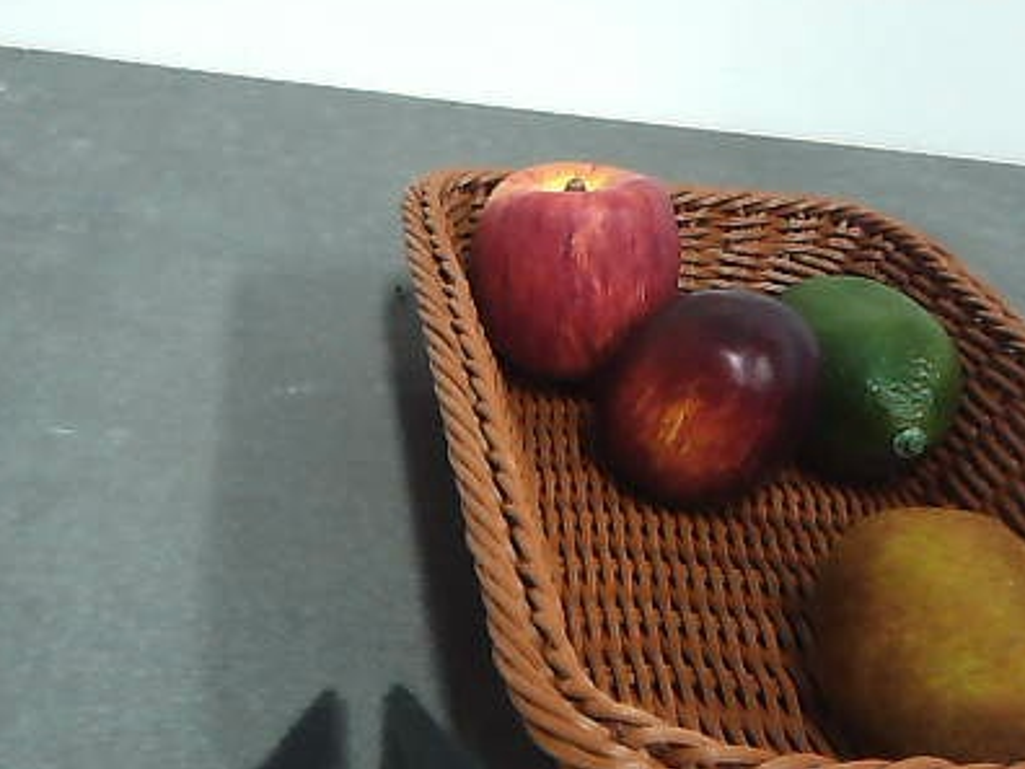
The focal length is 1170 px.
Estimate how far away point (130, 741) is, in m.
0.264
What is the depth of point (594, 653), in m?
0.294
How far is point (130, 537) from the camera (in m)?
0.325
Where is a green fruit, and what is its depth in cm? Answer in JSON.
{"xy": [891, 368], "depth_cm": 34.8}
